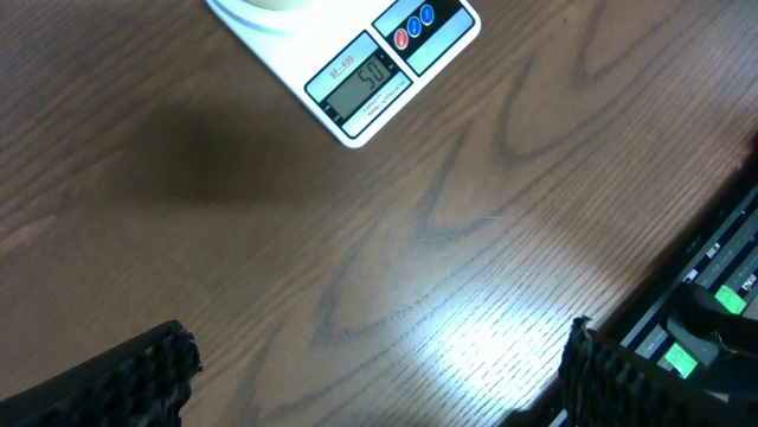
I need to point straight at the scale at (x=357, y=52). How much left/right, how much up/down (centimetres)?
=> Left: 1.9 cm, up: 5.4 cm
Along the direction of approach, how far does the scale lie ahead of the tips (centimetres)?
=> About 25.0 cm
